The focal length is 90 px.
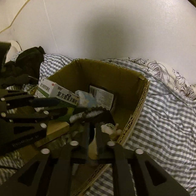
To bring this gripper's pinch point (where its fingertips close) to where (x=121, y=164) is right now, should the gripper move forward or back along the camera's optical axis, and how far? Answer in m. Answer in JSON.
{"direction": "back", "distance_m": 0.076}

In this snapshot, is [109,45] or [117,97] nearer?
[117,97]

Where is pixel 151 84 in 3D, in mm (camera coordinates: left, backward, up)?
(-179, -273, 46)

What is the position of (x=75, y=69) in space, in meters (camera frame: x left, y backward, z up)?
(0.066, -0.261, 0.086)

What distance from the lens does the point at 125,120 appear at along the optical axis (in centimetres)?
24.7

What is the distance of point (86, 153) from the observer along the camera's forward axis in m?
0.068

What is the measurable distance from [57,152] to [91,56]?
1.353ft

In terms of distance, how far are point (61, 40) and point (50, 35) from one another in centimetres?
8.9

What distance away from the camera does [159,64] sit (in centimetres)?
24.2

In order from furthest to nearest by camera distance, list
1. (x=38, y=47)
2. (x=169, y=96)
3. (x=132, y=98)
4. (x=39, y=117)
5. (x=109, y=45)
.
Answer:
(x=38, y=47) > (x=109, y=45) > (x=169, y=96) > (x=132, y=98) > (x=39, y=117)

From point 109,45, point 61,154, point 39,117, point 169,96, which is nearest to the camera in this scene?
point 61,154

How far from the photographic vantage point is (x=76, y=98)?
0.727 ft

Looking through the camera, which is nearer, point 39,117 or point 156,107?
point 39,117

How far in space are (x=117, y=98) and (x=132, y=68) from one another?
0.419 ft

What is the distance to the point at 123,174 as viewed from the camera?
42 mm

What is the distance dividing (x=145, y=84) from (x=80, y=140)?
16.5cm

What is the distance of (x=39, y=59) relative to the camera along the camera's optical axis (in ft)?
1.578

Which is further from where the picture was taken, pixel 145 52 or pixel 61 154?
pixel 145 52

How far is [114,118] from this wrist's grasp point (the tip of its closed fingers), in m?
0.140

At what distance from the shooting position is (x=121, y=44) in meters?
0.297

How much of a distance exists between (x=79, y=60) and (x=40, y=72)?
238 millimetres

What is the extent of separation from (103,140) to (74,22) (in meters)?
0.432

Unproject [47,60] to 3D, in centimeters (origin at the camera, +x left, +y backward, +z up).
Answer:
(25.2, -38.9, 19.2)

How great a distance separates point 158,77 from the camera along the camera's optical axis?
0.254 metres

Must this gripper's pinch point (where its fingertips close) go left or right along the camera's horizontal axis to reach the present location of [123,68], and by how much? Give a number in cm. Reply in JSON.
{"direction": "right", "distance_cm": 6.3}

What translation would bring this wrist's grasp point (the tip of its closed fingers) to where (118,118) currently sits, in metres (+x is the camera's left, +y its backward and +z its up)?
(-0.064, -0.126, -0.018)

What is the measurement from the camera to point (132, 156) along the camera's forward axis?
6.4 cm
